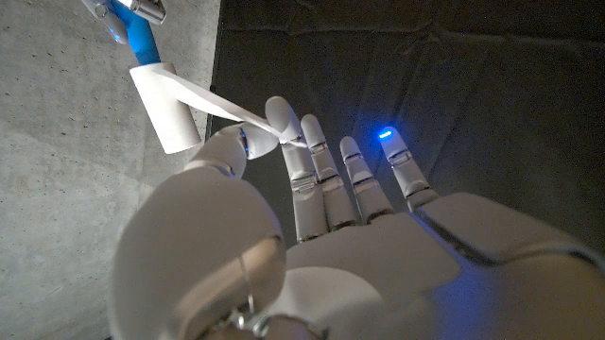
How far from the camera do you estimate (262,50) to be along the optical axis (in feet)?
2.220

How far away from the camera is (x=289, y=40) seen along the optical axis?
24.09 inches

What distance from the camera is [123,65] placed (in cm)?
66.8

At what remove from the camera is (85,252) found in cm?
77.8

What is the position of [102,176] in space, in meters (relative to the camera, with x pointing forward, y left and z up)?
(0.732, 0.702, 0.013)

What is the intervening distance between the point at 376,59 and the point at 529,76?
25.6cm

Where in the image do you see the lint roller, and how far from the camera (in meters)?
(163, 104), 0.255 meters

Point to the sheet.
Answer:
(222,104)

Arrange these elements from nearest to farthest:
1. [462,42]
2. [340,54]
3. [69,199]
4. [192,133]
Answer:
[192,133], [462,42], [340,54], [69,199]

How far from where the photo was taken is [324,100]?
546 mm

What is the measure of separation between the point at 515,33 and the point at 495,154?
0.181 metres

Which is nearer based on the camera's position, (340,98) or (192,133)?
(192,133)

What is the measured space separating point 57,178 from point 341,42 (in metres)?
0.924

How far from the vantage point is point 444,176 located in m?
0.398

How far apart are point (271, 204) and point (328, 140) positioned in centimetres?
27.1

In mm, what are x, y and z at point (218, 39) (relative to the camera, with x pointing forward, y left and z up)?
(809, 326, 501)

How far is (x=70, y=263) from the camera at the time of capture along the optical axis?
756 mm

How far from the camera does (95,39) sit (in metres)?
0.604
